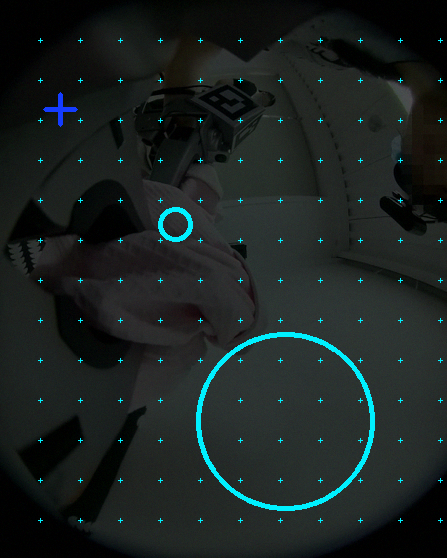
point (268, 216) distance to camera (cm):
162
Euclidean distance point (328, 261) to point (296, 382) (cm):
196
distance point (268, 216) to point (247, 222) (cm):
30
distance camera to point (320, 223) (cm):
158
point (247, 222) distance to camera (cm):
165
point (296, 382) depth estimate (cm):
32
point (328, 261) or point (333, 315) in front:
point (333, 315)
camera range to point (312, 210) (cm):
155
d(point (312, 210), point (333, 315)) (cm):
164
